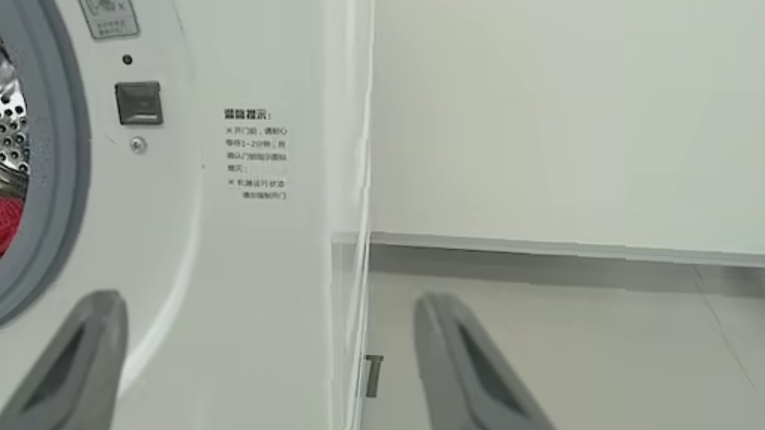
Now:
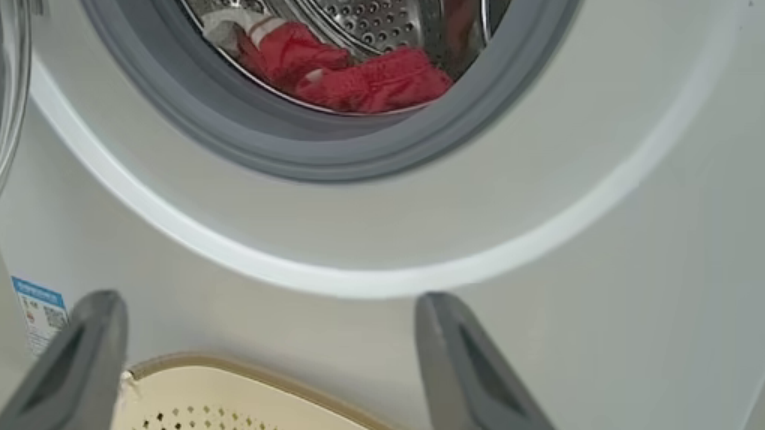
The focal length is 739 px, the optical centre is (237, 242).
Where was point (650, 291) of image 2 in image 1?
[218, 407]
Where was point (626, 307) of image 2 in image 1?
[206, 424]
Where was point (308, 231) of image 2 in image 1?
out of view
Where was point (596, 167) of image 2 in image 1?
[147, 305]
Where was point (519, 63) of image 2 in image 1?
[53, 226]
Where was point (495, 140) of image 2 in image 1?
[61, 292]
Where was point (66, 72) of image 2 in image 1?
out of view
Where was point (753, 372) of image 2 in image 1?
out of view
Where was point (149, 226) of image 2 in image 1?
out of view
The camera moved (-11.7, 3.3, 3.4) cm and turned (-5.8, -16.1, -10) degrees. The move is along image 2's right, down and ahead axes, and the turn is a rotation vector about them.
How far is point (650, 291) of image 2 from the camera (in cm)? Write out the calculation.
Match in image 1: (218, 407)
Lens distortion: small
Without the rotation = (218, 407) rotated by (5.8, 16.1, 10) degrees = (405, 346)
Shift in x = 405 − 650 = -245 px
Pixels from centre = 405 − 237 = 168 px
Depth = (focal length × move right − pixels from centre × move ahead) / shift = (739 × (-11.7) − 168 × 3.4) / (-245) = (-8646.3 − 571.2) / (-245) = -9217.5 / (-245) = 37.6 cm
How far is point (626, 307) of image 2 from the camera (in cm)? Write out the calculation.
Match in image 1: (206, 424)
Lens distortion: small
Without the rotation = (206, 424) rotated by (5.8, 16.1, 10) degrees = (390, 360)
Shift in x = 390 − 626 = -236 px
Pixels from centre = 390 − 237 = 153 px
Depth = (focal length × move right − pixels from centre × move ahead) / shift = (739 × (-11.7) − 153 × 3.4) / (-236) = (-8646.3 − 520.2) / (-236) = -9166.5 / (-236) = 38.8 cm
